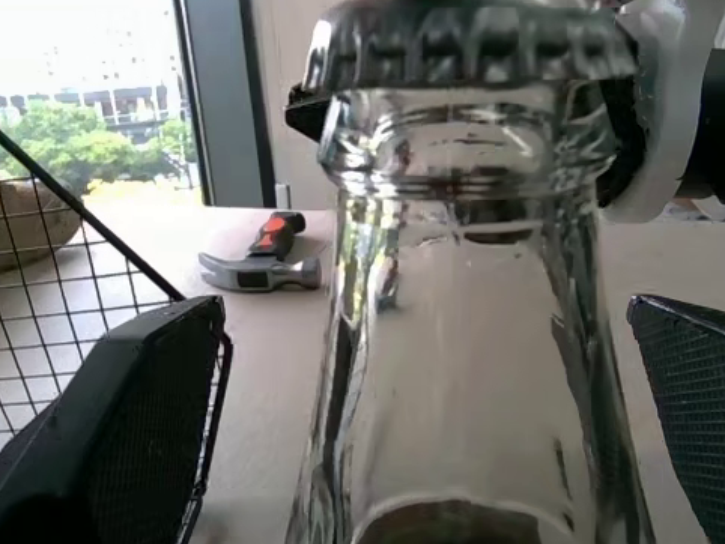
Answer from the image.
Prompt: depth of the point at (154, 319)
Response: 0.084 metres

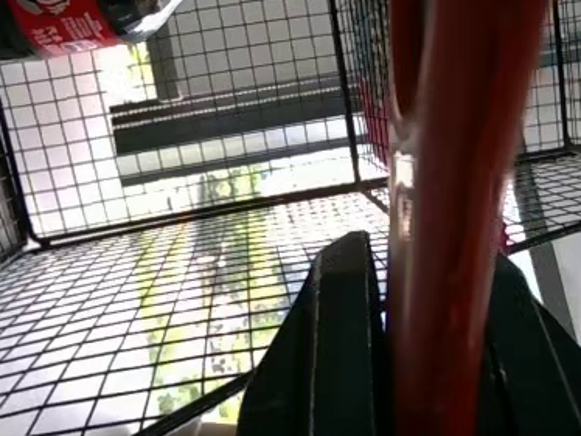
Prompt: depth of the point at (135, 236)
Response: 0.362 metres

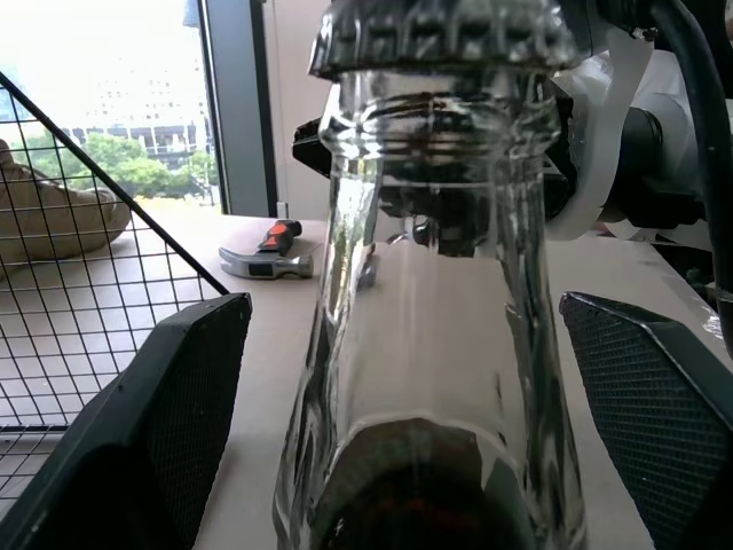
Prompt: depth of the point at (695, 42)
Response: 0.099 metres

